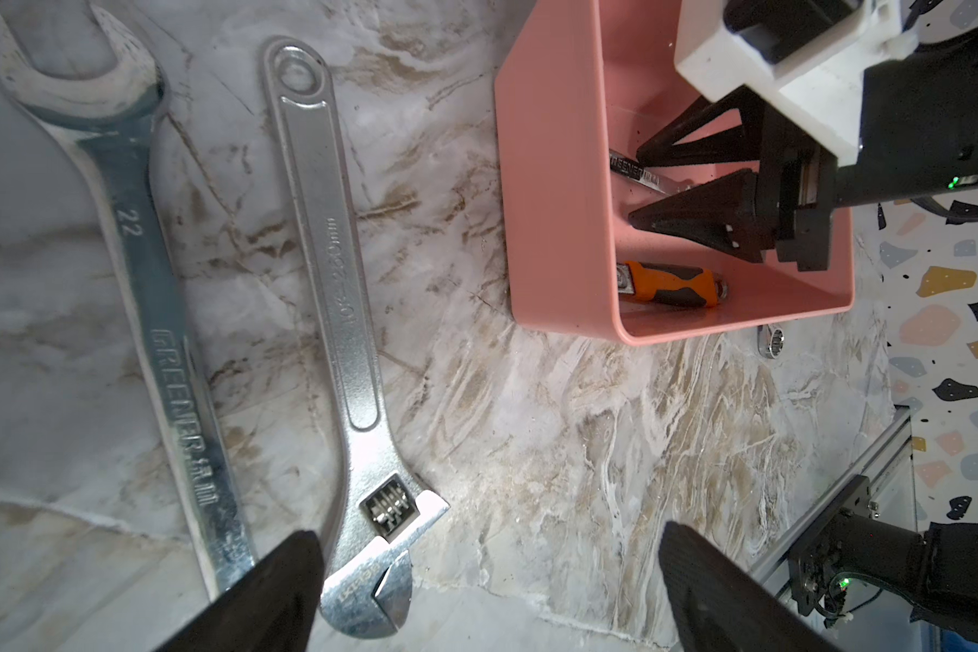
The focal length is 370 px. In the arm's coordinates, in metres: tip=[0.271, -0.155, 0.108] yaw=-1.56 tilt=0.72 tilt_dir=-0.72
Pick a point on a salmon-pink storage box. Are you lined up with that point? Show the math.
Salmon-pink storage box: at (590, 87)
Where the gripper would land, going straight down: (399, 462)
Error right in the picture ≈ 0.046 m
Error up in the picture ≈ 0.137 m
Picture right, in the arm's axes = (cos(yaw), sin(yaw)) = (cos(-1.56), sin(-1.56)) = (0.011, -1.000)
Picture up, in the arm's axes = (-sin(yaw), cos(yaw)) = (1.000, 0.011)
Move = error right · picture right + error up · picture up = 0.046 · (0.011, -1.000) + 0.137 · (1.000, 0.011) = (0.138, -0.044) m
New position = tip + move = (0.271, -0.155) + (0.138, -0.044) = (0.409, -0.199) m
Distance to move = √(0.138² + (-0.044)²) = 0.145 m
Lined up (within 0.02 m)? 0.145 ≥ 0.02, so no
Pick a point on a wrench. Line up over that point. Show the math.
Wrench: at (390, 508)
Where the gripper would land, going straight down: (399, 462)
Error right in the picture ≈ -0.004 m
Error up in the picture ≈ -0.019 m
Picture right, in the arm's axes = (cos(yaw), sin(yaw)) = (cos(-1.56), sin(-1.56)) = (0.011, -1.000)
Picture up, in the arm's axes = (-sin(yaw), cos(yaw)) = (1.000, 0.011)
Move = error right · picture right + error up · picture up = -0.004 · (0.011, -1.000) + (-0.019) · (1.000, 0.011) = (-0.019, 0.004) m
New position = tip + move = (0.271, -0.155) + (-0.019, 0.004) = (0.252, -0.151) m
Distance to move = √((-0.019)² + 0.004²) = 0.019 m
Lined up before moving (within 0.02 m)? 0.019 < 0.02, so yes
